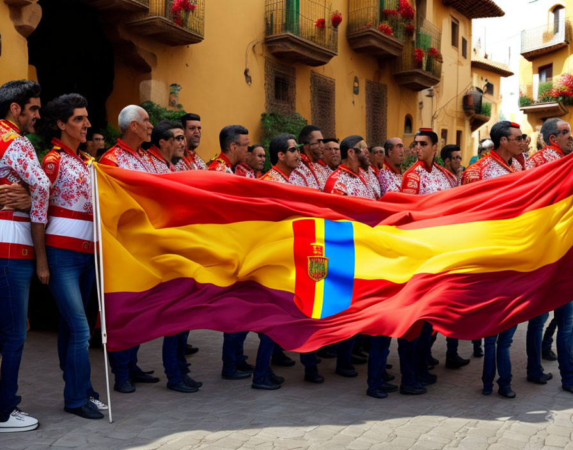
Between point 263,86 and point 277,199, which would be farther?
point 263,86

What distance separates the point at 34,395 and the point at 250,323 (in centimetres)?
168

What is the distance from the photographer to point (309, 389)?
16.6 feet

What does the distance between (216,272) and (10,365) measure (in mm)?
1517

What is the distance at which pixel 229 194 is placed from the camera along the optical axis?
5.00 meters

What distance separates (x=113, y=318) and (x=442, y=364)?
3158mm

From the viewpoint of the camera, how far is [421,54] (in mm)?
19422

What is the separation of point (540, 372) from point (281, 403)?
2206 millimetres

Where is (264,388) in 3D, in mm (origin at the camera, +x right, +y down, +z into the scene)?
(-171, 1268, 5000)

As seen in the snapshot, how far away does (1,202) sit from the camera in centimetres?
386

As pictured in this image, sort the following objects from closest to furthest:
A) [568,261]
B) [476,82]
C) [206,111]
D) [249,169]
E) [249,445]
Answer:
[249,445] → [568,261] → [249,169] → [206,111] → [476,82]

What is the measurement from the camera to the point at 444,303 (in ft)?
14.2

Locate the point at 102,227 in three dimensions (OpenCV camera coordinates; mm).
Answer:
(-1208, 15, 4234)

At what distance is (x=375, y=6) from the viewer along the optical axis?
17.3 meters

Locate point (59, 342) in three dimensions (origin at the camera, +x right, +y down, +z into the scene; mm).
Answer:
(-1622, 837, 4598)

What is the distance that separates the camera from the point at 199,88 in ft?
42.2

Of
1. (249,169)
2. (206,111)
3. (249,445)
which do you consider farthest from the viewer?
(206,111)

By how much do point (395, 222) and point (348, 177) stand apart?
1047 mm

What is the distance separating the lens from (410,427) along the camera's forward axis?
13.6ft

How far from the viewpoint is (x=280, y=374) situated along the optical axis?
18.0 ft

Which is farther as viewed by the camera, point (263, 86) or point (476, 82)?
point (476, 82)

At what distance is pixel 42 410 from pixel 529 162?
16.0 ft
